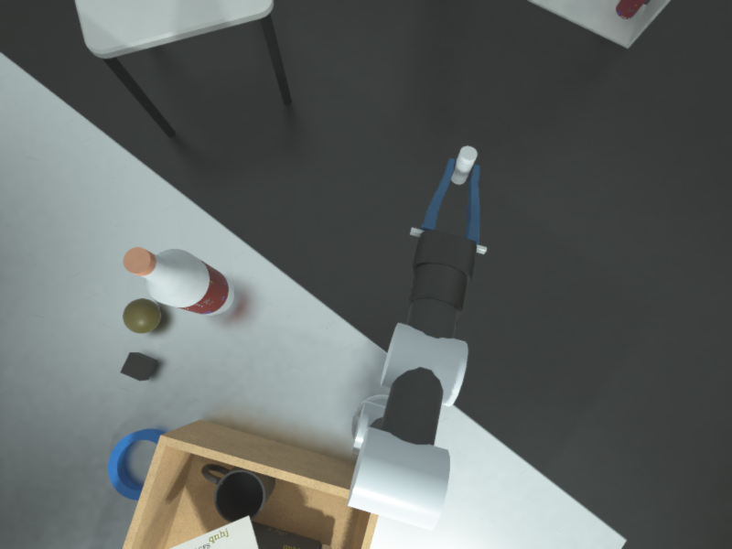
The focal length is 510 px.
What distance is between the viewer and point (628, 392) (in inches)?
59.33

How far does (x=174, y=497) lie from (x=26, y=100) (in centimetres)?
73.6

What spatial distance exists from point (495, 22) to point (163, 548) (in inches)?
67.73

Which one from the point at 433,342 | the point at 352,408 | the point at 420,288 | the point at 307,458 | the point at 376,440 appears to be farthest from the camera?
the point at 352,408

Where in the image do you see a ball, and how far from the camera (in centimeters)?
[141,316], 80.2 centimeters

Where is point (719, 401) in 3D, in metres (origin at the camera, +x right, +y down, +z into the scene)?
(1.045, 0.375, 1.509)

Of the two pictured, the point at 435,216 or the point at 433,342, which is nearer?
the point at 433,342

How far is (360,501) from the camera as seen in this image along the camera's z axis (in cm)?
46.6

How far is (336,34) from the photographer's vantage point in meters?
1.676

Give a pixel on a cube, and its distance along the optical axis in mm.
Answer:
(138, 366), 809 mm

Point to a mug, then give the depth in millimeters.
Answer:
(239, 491), 808 millimeters

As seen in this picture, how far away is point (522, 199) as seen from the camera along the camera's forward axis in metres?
1.597

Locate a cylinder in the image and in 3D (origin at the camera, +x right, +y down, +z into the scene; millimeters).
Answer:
[464, 164], at (134, -150, 695)

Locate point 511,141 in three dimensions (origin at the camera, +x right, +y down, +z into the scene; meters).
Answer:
(0.465, -0.424, 1.627)

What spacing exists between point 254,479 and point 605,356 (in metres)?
1.143

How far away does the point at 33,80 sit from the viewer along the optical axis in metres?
0.921

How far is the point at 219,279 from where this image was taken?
2.538 ft

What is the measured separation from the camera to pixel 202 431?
75.3 centimetres

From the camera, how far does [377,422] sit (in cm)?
68.0

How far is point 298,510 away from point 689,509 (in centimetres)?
125.3

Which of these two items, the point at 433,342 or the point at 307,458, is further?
the point at 307,458
